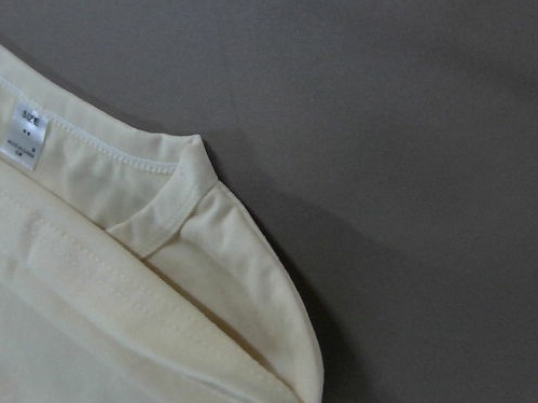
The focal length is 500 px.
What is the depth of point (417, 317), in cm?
19.1
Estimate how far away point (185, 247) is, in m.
0.220
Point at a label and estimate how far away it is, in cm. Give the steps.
Position in the image: (22, 146)
Endpoints: (15, 161), (36, 110)
Size in the image = sqrt((36 - 15)^2 + (161 - 110)^2) = 55 px
Physical size ≈ 2.9 cm
Distance = focal length * physical size / size in the image = 500 * 2.9 / 55 = 26.4 cm
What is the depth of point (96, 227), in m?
0.230
